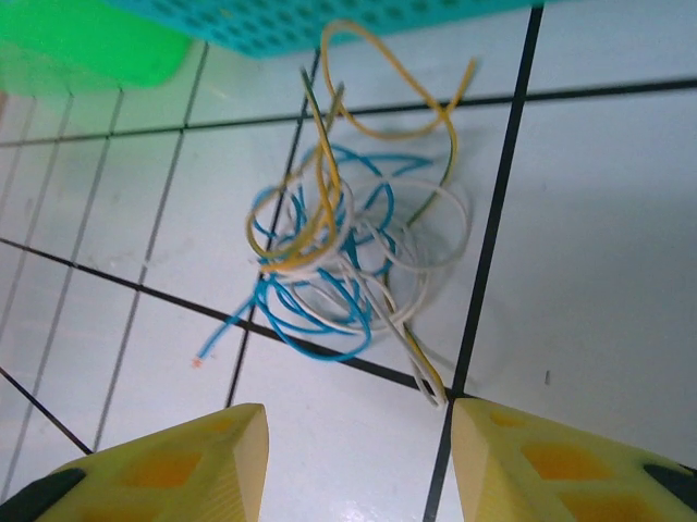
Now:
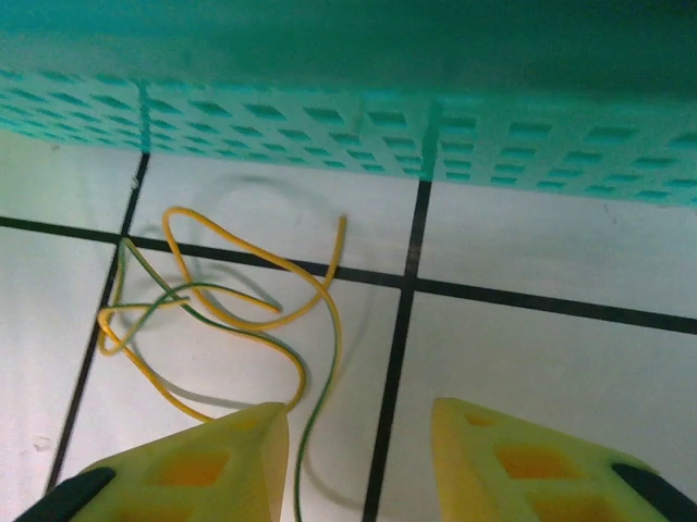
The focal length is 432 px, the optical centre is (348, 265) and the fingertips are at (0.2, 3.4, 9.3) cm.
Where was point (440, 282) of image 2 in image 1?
[547, 90]
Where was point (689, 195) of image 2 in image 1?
out of view
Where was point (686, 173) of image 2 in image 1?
out of view
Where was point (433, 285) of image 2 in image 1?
[541, 93]
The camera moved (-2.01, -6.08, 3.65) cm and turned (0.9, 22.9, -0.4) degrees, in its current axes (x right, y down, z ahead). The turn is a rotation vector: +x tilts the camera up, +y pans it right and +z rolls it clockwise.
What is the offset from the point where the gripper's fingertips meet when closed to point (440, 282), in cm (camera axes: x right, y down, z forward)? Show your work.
Match in image 1: (547, 90)
Lens distortion: small
Without the rotation = (547, 90) rotated by (-0.9, -22.9, 0.4) degrees = (362, 114)
Shift in y = 114 − 282 = -168 px
Pixels from centre = 114 − 265 = -151 px
Depth = (focal length × move down − pixels from centre × move ahead) ÷ shift = (432 × (-6.08) − (-151) × 3.65) ÷ (-168) = (-2626.56 − (-551.15)) ÷ (-168) = -2075.41 ÷ (-168) = 12.4 cm
Right of the camera = (x − centre x) × depth ÷ focal length = (440 − 348) × 12.4 ÷ 432 = 2.6 cm
Down from the camera = (y − centre y) × depth ÷ focal length = (282 − 265) × 12.4 ÷ 432 = 0.5 cm
Offset = (right, down, depth) − fingertips = (2.6, 0.5, 12.4) − (0.2, 3.4, 9.3) = (2.4, -2.9, 3.1) cm
Between the fingers? no
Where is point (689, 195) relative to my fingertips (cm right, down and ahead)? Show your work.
Match in image 1: out of view, so can't triangulate
Depth ≈ 9.3 cm
Right of the camera ≈ 7.5 cm
Down from the camera ≈ -1.5 cm
Offset = (right, down, depth) − fingertips = (7.5, -1.5, 9.3) − (0.2, 3.4, 9.3) = (7.3, -4.9, 0.0) cm
Between the fingers? no
